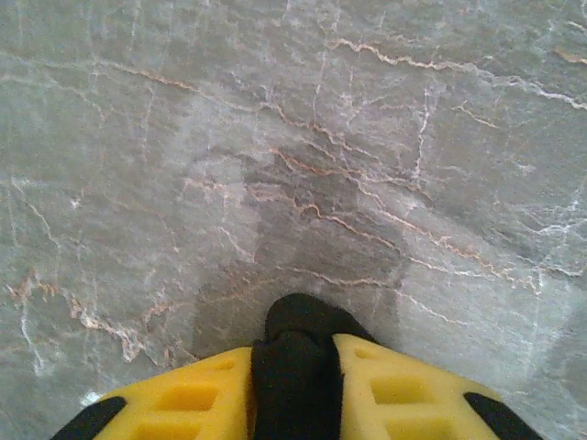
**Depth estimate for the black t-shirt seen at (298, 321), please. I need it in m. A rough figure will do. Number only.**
0.09

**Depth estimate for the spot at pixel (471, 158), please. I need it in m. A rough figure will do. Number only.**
0.09

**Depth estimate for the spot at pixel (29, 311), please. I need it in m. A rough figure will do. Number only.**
0.10

